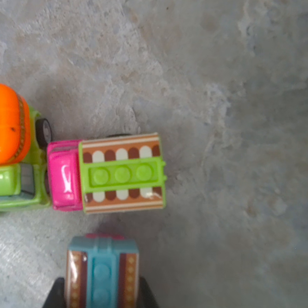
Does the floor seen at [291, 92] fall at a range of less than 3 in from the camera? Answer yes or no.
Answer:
No
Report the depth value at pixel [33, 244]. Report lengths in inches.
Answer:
Approximately 4.2 in
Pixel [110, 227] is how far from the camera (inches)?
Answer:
Approximately 4.4 in
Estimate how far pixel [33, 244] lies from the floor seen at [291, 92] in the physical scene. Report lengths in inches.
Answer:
Approximately 5.5 in
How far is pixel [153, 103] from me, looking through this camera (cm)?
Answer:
Approximately 11.9 cm
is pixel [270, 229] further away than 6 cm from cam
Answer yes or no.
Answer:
Yes
